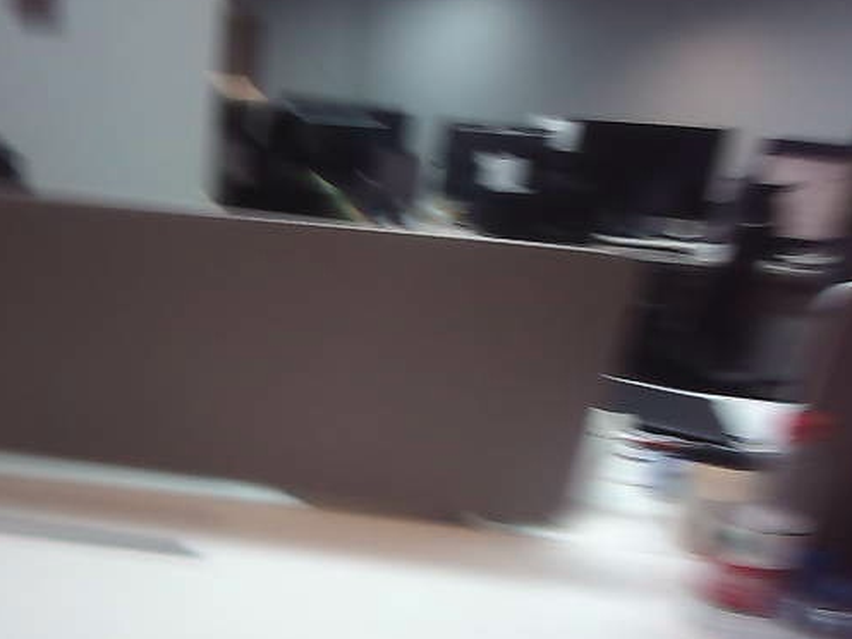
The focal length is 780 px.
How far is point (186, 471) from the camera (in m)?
0.945
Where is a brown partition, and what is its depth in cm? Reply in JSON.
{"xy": [201, 347], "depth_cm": 87.8}
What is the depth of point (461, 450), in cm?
89.5
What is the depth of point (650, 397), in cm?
144.0
